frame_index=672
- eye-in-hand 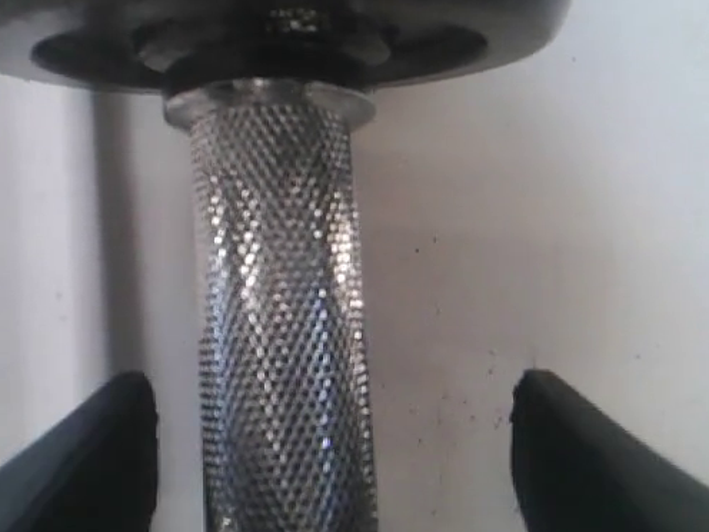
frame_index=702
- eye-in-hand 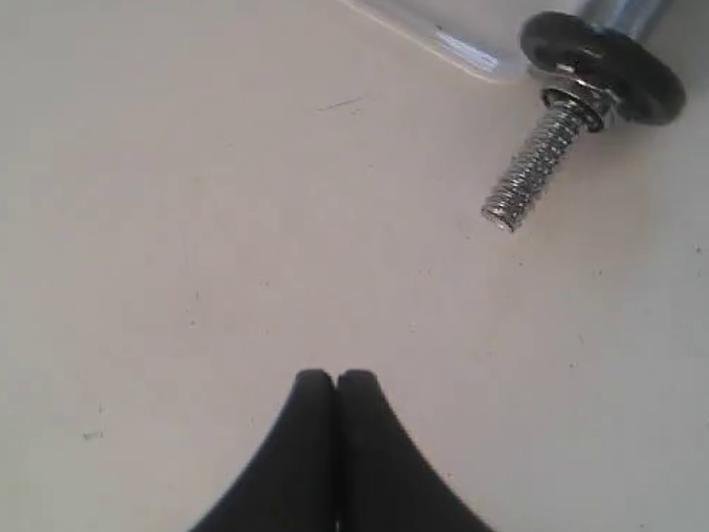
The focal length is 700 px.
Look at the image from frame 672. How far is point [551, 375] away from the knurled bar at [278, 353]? approx 4.6 centimetres
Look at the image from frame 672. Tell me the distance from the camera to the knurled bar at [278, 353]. That's 9.7 centimetres.
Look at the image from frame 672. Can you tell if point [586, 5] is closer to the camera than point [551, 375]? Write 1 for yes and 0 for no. 0
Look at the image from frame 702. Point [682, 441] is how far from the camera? Point [682, 441] sits about 37.2 centimetres away.
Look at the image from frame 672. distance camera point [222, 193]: Its depth is about 10.0 centimetres.
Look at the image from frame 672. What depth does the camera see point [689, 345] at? I'd say 15.8 centimetres.
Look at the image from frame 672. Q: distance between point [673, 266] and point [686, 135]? roughly 3.1 centimetres
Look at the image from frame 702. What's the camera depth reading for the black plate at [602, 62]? About 33.5 centimetres from the camera.
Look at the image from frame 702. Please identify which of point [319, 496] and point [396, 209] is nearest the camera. It's point [319, 496].
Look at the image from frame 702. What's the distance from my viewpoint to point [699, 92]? Roughly 41.0 centimetres from the viewpoint.
